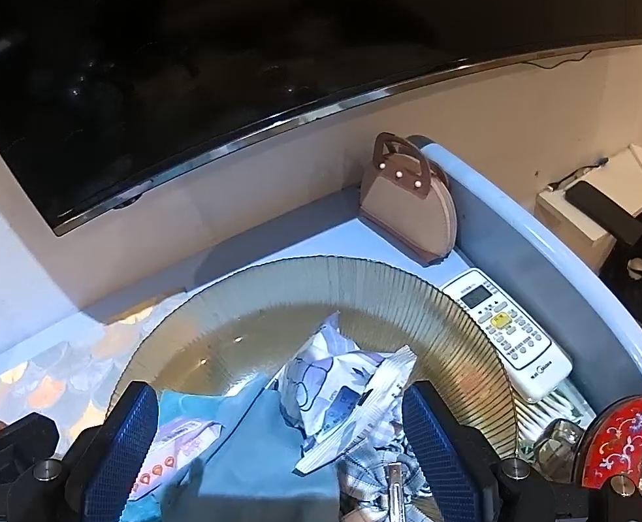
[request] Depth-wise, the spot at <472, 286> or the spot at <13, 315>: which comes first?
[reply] The spot at <472, 286>
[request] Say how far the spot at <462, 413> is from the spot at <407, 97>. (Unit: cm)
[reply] Roughly 33.5 cm
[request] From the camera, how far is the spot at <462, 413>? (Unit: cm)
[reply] Roughly 26.1 cm
